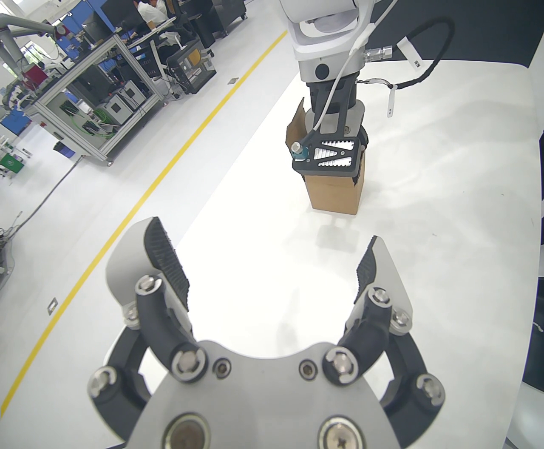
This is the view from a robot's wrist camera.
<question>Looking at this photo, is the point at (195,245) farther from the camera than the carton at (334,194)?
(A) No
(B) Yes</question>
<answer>(B) Yes</answer>
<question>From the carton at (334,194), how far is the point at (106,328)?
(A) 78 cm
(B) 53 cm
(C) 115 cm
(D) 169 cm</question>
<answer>(D) 169 cm</answer>
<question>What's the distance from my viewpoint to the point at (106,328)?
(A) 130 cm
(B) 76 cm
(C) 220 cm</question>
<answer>(A) 130 cm</answer>
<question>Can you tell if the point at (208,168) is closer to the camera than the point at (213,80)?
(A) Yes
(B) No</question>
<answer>(A) Yes</answer>
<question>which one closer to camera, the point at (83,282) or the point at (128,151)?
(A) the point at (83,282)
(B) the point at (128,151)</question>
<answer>(A) the point at (83,282)</answer>
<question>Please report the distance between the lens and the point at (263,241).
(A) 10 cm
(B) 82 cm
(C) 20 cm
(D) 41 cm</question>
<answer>(D) 41 cm</answer>
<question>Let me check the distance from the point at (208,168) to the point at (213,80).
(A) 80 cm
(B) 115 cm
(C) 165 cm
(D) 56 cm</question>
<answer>(C) 165 cm</answer>
